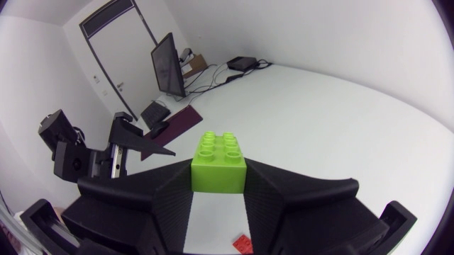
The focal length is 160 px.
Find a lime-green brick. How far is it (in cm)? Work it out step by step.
Location: (218, 165)
Edge pixels: (192, 161), (245, 163)
Size in the image = sqrt((245 - 192)^2 + (163 - 161)^2) = 53 px
Real size: about 2.9 cm
Depth = focal length * real size / size in the image = 160 * 2.9 / 53 = 8.8 cm
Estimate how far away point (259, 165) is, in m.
0.078
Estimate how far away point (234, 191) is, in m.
0.087
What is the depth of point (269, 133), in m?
0.468
